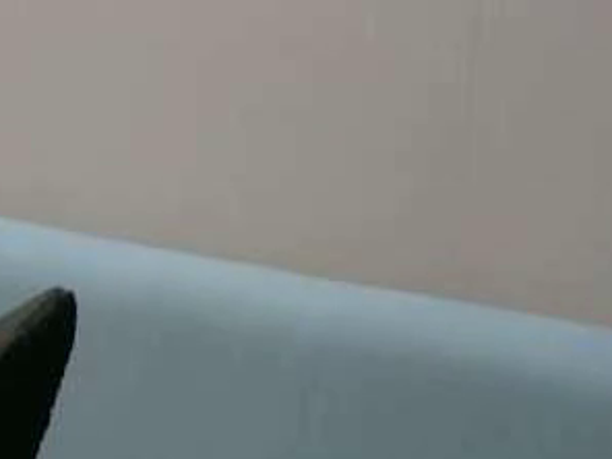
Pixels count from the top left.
The surface at (100, 426): less than 300 millimetres from camera? Yes or no?
no
Checking: how far is the surface at (265, 356) from my camera right now (millimetres)? Write numbers in words.
six hundred thirty-eight millimetres
Would you say the surface at (375, 441) is behind the surface at (517, 240), depth-wise, from the camera's view? Yes or no?
no
Camera-to-surface at (23, 38) range (millimetres)? Write numbers in words.
seven hundred forty-one millimetres
Estimate the distance between the camera and the surface at (482, 429). I need it in millimetres. Write numbers in words.
six hundred nine millimetres
